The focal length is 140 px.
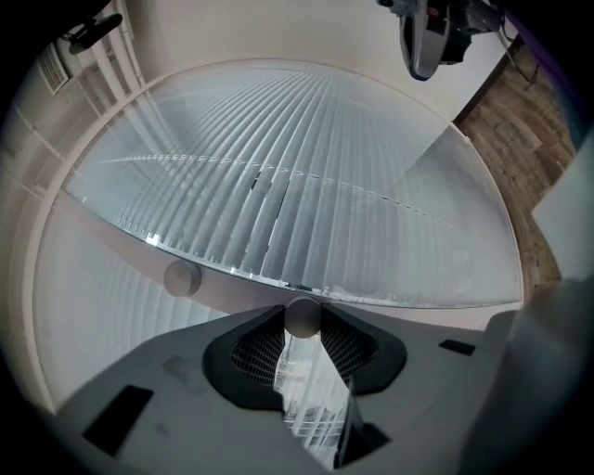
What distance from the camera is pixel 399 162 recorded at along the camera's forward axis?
0.23 meters

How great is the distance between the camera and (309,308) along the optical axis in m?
0.10

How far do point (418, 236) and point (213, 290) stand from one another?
0.900ft

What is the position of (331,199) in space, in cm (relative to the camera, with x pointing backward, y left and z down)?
(-18.5, -4.5, -5.0)

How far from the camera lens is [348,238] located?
6.62 inches

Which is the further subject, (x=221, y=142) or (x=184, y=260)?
(x=221, y=142)

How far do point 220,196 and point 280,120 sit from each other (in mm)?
212

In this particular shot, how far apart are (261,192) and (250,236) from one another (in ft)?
0.21

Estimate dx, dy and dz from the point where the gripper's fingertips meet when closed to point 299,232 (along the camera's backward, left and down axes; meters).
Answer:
(-0.056, 0.008, -0.058)

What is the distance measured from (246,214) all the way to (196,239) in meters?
0.07

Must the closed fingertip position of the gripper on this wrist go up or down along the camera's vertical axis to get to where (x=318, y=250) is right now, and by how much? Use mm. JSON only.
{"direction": "up", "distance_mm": 36}

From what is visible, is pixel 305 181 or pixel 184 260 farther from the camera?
pixel 305 181

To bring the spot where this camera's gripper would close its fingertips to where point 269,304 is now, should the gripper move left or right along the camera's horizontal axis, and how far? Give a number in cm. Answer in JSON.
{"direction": "left", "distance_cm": 3.2}

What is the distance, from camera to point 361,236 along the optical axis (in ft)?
0.56

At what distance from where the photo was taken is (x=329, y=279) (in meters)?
0.15

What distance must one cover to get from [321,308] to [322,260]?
2.51 inches

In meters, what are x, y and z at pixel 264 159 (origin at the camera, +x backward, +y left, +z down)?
(-0.201, 0.055, -0.122)

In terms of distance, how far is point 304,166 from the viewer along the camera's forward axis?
202mm

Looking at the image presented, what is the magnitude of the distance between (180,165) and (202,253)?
17.8 centimetres

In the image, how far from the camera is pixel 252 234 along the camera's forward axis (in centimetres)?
16.2

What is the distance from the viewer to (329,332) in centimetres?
8.4

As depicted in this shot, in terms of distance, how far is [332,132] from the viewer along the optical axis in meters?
0.24

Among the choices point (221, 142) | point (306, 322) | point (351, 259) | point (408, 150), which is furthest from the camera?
point (408, 150)

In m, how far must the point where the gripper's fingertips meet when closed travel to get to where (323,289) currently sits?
0.04

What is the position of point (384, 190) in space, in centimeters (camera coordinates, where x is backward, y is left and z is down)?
(-20.1, -13.9, -7.4)

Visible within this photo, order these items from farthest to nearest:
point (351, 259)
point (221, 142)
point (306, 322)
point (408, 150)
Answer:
point (408, 150) > point (221, 142) > point (351, 259) > point (306, 322)
